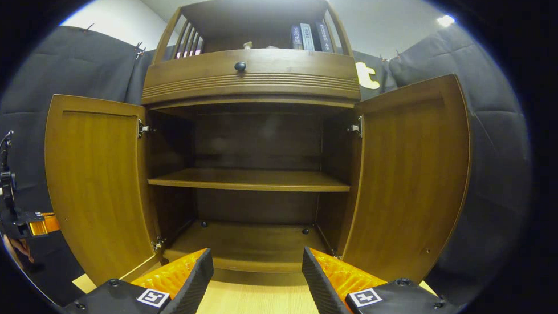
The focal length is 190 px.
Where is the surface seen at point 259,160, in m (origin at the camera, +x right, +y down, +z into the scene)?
(-0.081, 0.017, 0.767)

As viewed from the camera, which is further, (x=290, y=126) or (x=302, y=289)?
(x=290, y=126)

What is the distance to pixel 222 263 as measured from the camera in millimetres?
453

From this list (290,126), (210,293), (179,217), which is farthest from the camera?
(290,126)

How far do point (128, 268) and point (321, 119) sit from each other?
2.984 ft

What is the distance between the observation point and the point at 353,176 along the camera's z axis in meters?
0.427

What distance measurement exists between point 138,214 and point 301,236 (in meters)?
0.611

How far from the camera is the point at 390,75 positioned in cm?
111.1

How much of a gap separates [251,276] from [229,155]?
56.0 cm

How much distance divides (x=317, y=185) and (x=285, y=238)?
36.7cm

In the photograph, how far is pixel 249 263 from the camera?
46.5 cm

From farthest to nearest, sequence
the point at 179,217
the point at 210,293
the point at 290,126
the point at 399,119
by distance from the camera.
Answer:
the point at 290,126
the point at 179,217
the point at 210,293
the point at 399,119

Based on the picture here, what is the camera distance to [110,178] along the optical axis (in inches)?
10.56

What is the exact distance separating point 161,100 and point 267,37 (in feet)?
1.869

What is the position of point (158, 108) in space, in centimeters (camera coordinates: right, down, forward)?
(-31.4, -15.7, 39.3)

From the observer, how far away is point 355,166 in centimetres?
41.9

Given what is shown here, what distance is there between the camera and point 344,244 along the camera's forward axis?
41.2 cm

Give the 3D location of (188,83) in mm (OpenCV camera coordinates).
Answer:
(-214, -215, 378)

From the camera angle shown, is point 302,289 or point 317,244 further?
point 317,244

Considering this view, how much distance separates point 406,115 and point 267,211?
2.345ft

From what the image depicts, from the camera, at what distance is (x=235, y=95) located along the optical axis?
0.395 metres

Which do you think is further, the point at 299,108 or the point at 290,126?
the point at 290,126

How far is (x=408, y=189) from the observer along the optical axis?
226 mm
